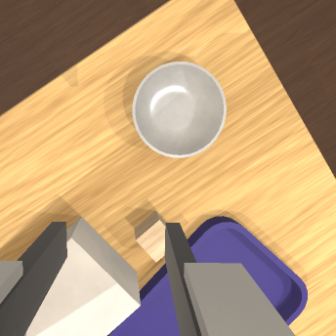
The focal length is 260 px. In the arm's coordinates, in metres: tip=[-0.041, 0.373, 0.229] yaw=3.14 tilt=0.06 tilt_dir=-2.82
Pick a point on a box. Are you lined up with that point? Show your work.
Box: pixel (80, 304)
Where the gripper would land: (119, 174)
Gap right in the image ≈ -0.038 m
Gap up in the image ≈ -0.118 m
Image right, in the arm's axes = (cos(yaw), sin(yaw)) = (cos(3.14), sin(3.14)) = (-1.000, 0.002)
Image up, in the arm's axes = (-sin(yaw), cos(yaw)) = (-0.002, -1.000)
Move = gap right * image right + gap up * image up = -0.038 * (-1.000, 0.002) + (-0.118) * (-0.002, -1.000) = (0.038, 0.118) m
New position = tip + move = (-0.041, 0.373) + (0.038, 0.118) = (-0.003, 0.491) m
Length of the move = sqrt(0.038^2 + 0.118^2) = 0.124 m
Lined up (within 0.02 m)? 0.124 >= 0.02, so no
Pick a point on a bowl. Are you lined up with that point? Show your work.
Bowl: pixel (179, 109)
Where the gripper would land: (119, 174)
Gap right in the image ≈ 0.068 m
Gap up in the image ≈ 0.075 m
Image right, in the arm's axes = (cos(yaw), sin(yaw)) = (cos(3.14), sin(3.14)) = (-1.000, 0.002)
Image up, in the arm's axes = (-sin(yaw), cos(yaw)) = (-0.002, -1.000)
Move = gap right * image right + gap up * image up = 0.068 * (-1.000, 0.002) + 0.075 * (-0.002, -1.000) = (-0.068, -0.075) m
New position = tip + move = (-0.041, 0.373) + (-0.068, -0.075) = (-0.109, 0.298) m
Length of the move = sqrt((-0.068)^2 + (-0.075)^2) = 0.101 m
Lined up (within 0.02 m)? 0.101 >= 0.02, so no
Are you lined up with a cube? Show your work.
Cube: pixel (151, 235)
Where the gripper would land: (119, 174)
Gap right in the image ≈ 0.034 m
Gap up in the image ≈ -0.062 m
Image right, in the arm's axes = (cos(yaw), sin(yaw)) = (cos(3.14), sin(3.14)) = (-1.000, 0.002)
Image up, in the arm's axes = (-sin(yaw), cos(yaw)) = (-0.002, -1.000)
Move = gap right * image right + gap up * image up = 0.034 * (-1.000, 0.002) + (-0.062) * (-0.002, -1.000) = (-0.034, 0.062) m
New position = tip + move = (-0.041, 0.373) + (-0.034, 0.062) = (-0.075, 0.435) m
Length of the move = sqrt((-0.034)^2 + 0.062^2) = 0.071 m
Lined up (within 0.02 m)? 0.071 >= 0.02, so no
